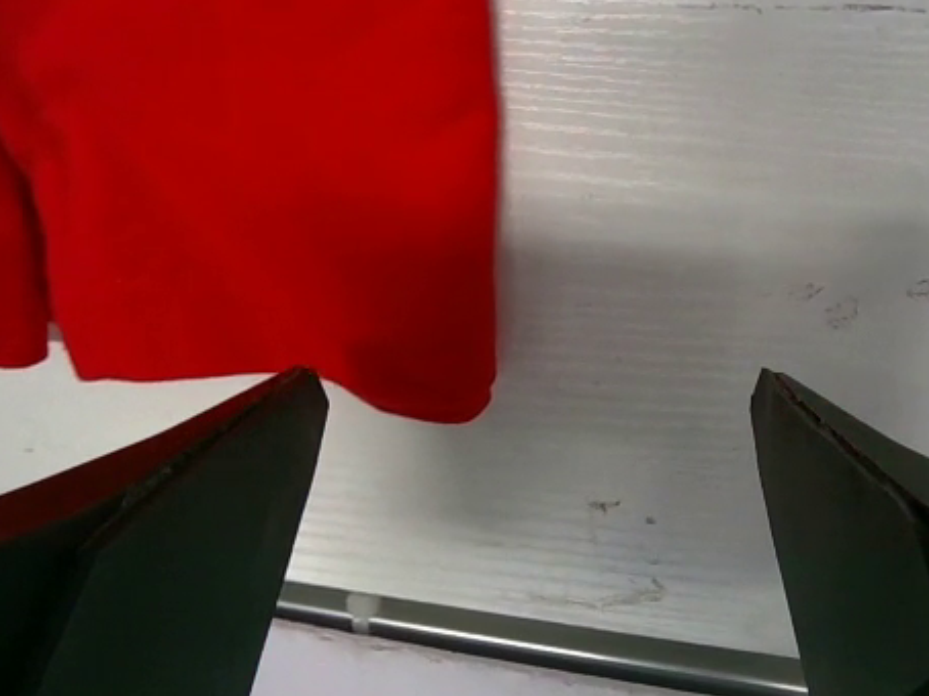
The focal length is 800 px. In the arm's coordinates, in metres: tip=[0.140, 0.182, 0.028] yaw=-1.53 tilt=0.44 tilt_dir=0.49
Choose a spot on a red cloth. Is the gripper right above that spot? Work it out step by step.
Red cloth: at (205, 56)
Where the gripper would land: (560, 339)
Gap right in the image ~ -0.067 m
Gap up in the image ~ 0.056 m
Image right, in the arm's axes = (cos(yaw), sin(yaw)) = (cos(-1.53), sin(-1.53)) = (0.041, -0.999)
Image up, in the arm's axes = (-sin(yaw), cos(yaw)) = (0.999, 0.041)
Move = gap right * image right + gap up * image up = -0.067 * (0.041, -0.999) + 0.056 * (0.999, 0.041) = (0.053, 0.069) m
Goal = tip + move = (0.140, 0.182) + (0.053, 0.069) = (0.193, 0.251) m
Length of the move = sqrt(0.053**2 + 0.069**2) = 0.087 m
Lined up (within 0.02 m)? 0.087 >= 0.02, so no
